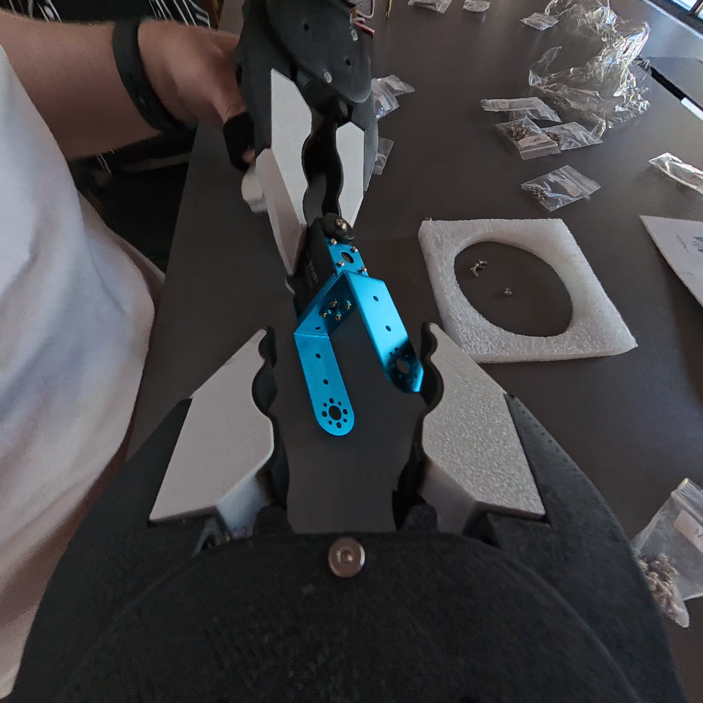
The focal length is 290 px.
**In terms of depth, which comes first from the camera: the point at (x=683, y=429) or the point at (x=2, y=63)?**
point at (x=2, y=63)

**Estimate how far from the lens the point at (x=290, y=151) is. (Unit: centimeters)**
16.0

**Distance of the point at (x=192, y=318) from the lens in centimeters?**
19.0

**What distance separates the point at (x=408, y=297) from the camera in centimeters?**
20.8

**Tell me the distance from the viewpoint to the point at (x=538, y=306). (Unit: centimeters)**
21.2

